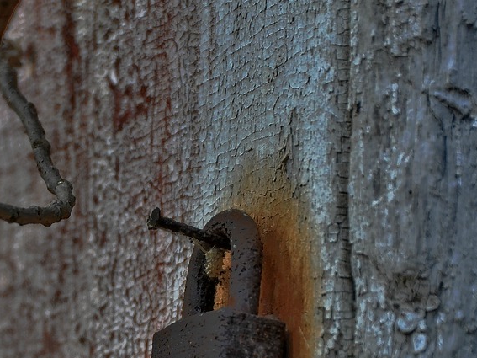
Can I get the width of the padlock shackle at (238, 266)? -> About 2.1 centimeters, judging by the image.
Can you tell how far the padlock shackle at (238, 266) is from the camera? -> Its depth is about 45.0 centimeters.
Along whichever side is longest, how long is the padlock shackle at (238, 266)? -> Looks like 3.0 centimeters.
